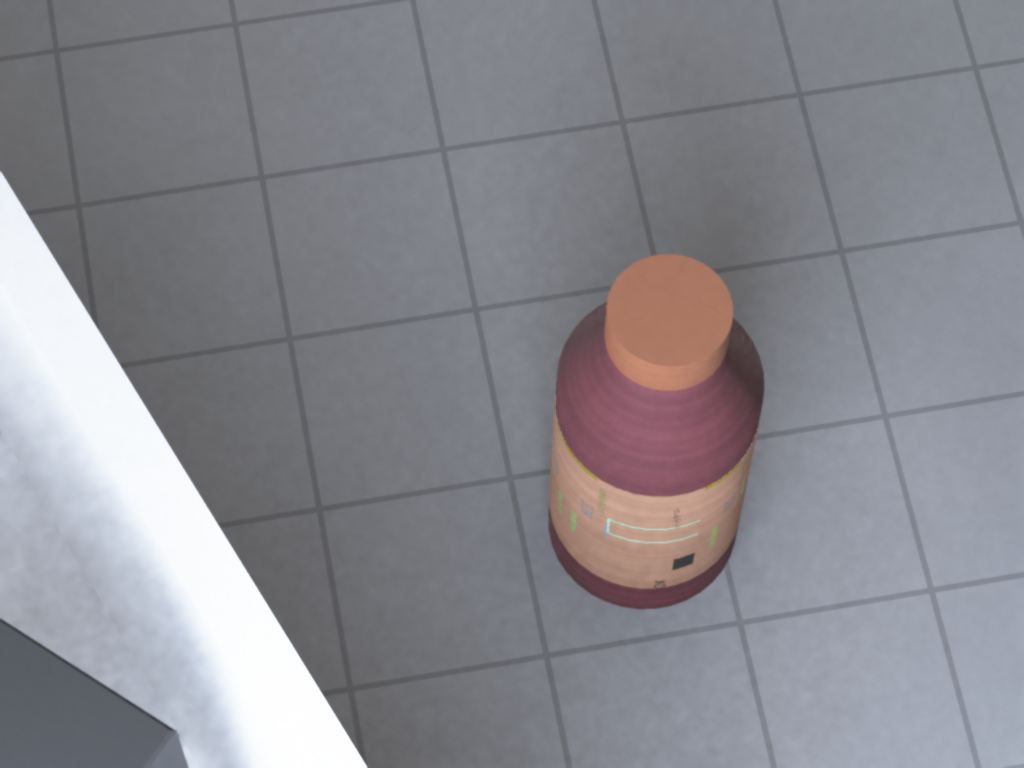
(1) which one is more distant the spot at pixel (x=829, y=747) or the spot at pixel (x=3, y=734)
Solution: The spot at pixel (x=829, y=747)
(2) How long would a straight line from the spot at pixel (x=3, y=734) to the bottle at (x=653, y=436) be in meters?
Solution: Approximately 0.196 meters
(3) Does the bottle at (x=653, y=436) fall at a range of less than 1.6 meters from the camera?
Solution: Yes
(4) Which has the larger depth value, the spot at pixel (x=722, y=79) or the spot at pixel (x=179, y=715)?
Solution: The spot at pixel (x=722, y=79)
(5) Depth estimate for the spot at pixel (x=592, y=587), please. Use meters.
Solution: Approximately 0.824 meters
(6) camera to the spot at pixel (x=540, y=388) distance pls
Use meters.
Solution: Approximately 0.856 meters
(7) How distant is the spot at pixel (x=592, y=587) from the spot at pixel (x=722, y=79) in meters?
Solution: Approximately 0.168 meters
